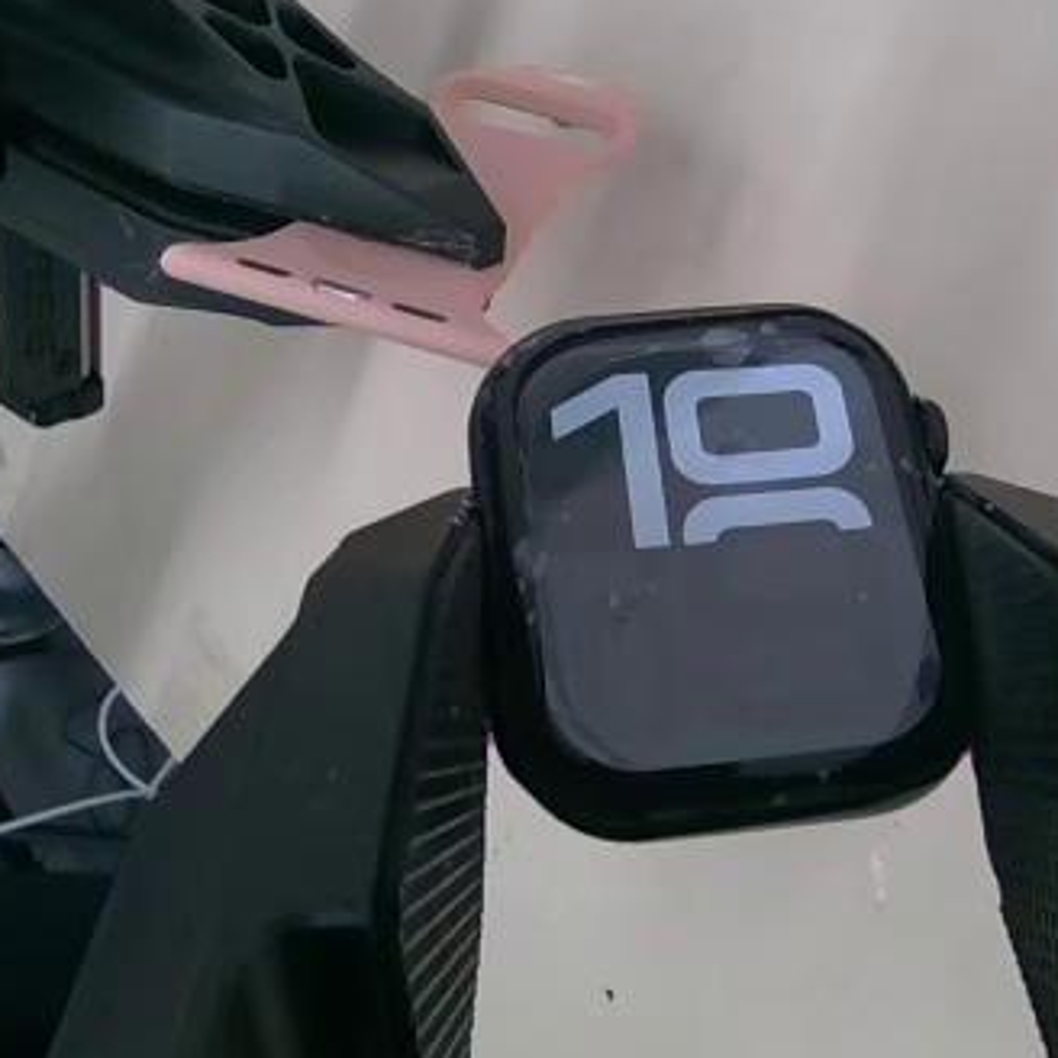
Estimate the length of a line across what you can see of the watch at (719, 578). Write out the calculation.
Real size ≈ 4.0 cm
Endpoints: (694, 310), (743, 827)
Apparent size = √((743 − 694)² + (827 − 310)²) = 519 px
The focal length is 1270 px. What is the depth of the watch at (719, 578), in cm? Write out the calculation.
Depth = focal length × real size / apparent size = 1270 × 4.0 / 519 = 9.8 cm
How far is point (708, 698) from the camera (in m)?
0.09
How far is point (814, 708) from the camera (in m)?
0.09
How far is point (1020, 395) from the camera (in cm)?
16.3
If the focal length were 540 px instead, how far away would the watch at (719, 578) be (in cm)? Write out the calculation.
Depth = focal length × real size / apparent size = 540 × 4.0 / 519 = 4.2 cm
